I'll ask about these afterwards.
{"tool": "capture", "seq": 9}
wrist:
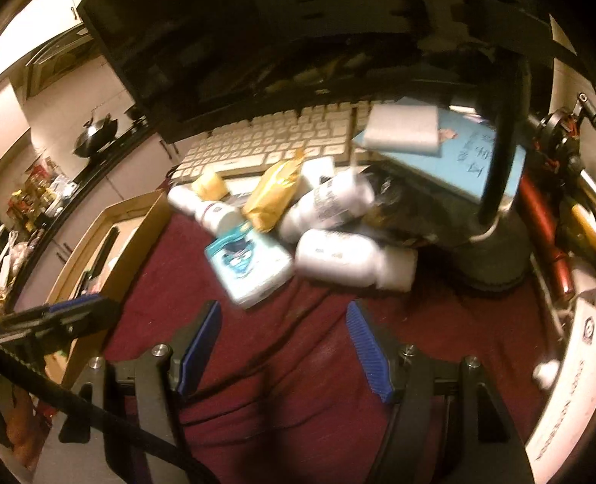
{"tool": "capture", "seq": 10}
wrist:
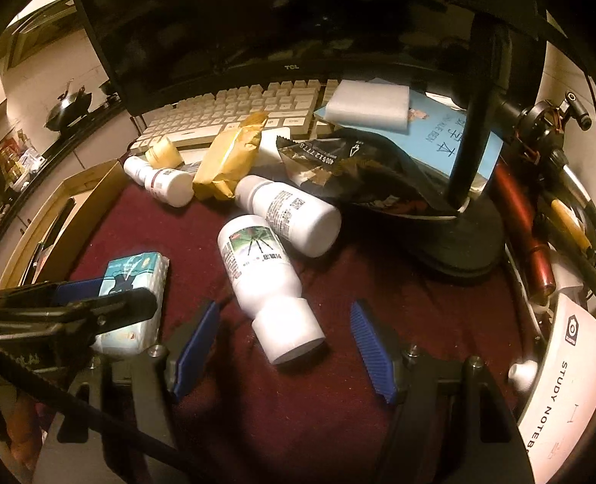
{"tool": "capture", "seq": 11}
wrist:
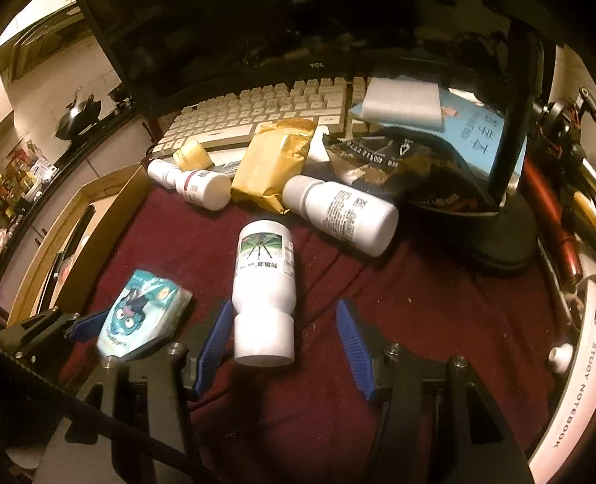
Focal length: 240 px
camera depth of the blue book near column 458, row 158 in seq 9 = 170 mm
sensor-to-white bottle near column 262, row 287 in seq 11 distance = 111 mm
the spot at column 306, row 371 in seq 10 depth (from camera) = 107 mm
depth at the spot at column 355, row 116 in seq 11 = 208 mm
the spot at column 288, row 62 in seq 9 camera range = 253 mm
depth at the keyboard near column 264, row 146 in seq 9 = 295 mm
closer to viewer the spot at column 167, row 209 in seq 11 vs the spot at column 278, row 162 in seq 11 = the spot at column 278, row 162 in seq 11
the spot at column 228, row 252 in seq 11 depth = 171 mm
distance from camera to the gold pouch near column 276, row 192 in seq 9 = 186 mm
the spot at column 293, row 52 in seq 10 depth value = 234 mm
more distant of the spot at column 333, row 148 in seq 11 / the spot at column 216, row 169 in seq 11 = the spot at column 216, row 169 in seq 11
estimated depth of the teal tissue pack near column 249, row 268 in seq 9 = 181 mm
